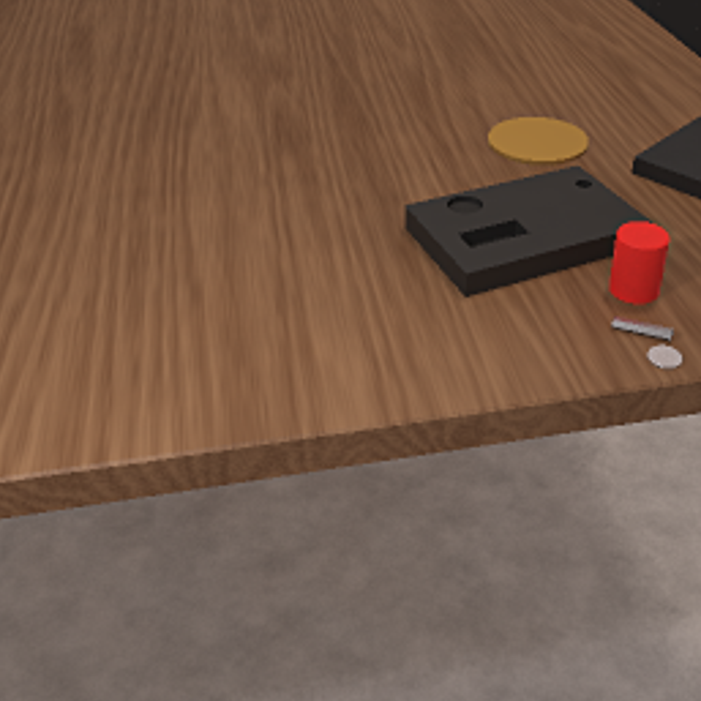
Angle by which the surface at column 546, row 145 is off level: 1 deg
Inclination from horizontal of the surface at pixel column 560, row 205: 0 deg
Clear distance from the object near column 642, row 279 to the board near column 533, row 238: 23 millimetres
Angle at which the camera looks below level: 39 deg
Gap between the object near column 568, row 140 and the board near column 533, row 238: 39 millimetres
